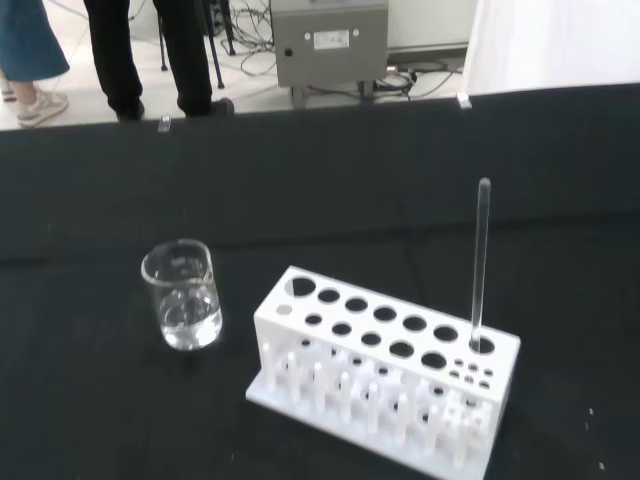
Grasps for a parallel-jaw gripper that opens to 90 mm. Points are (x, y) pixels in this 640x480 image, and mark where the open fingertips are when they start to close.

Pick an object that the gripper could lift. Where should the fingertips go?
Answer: [[137, 292], [223, 269]]

